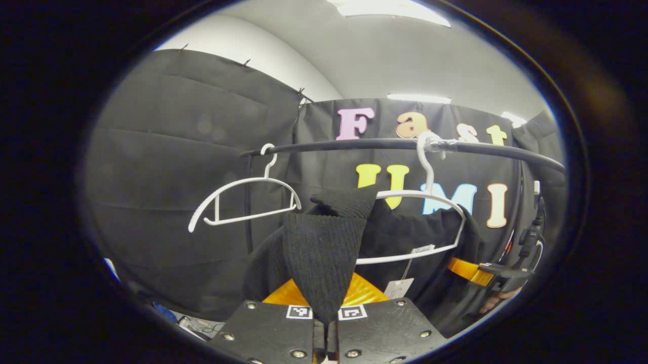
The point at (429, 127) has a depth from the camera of 0.86 metres.
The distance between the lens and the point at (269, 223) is 1.02 metres.
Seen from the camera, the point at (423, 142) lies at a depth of 0.18 metres.
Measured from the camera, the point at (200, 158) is 0.63 metres away.
